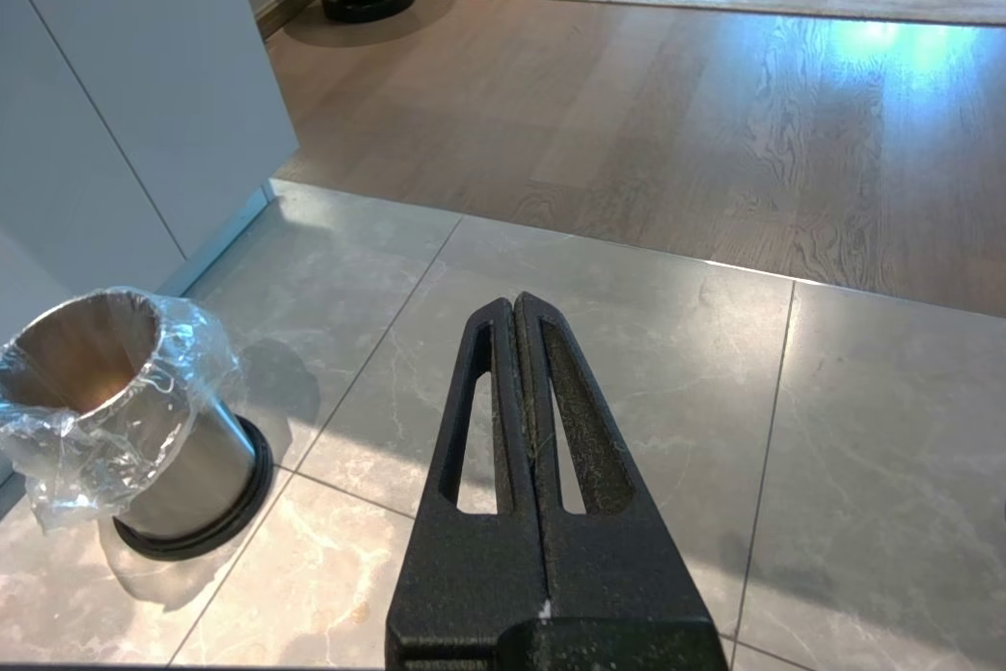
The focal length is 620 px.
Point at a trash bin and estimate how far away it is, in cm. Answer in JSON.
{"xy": [129, 447], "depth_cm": 62.4}
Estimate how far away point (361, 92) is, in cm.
152.8
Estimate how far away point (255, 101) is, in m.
1.07
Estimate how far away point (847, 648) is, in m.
0.65
